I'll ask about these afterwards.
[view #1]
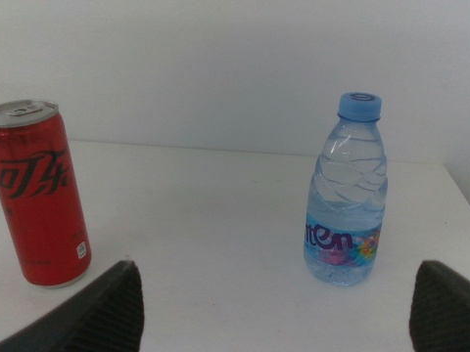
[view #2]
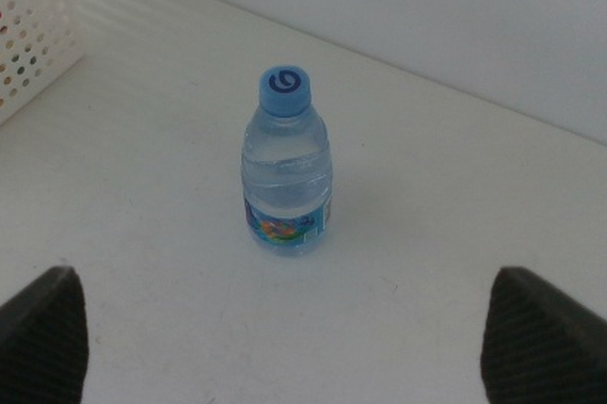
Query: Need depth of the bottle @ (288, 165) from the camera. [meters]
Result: 0.424
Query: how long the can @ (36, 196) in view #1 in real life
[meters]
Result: 0.153
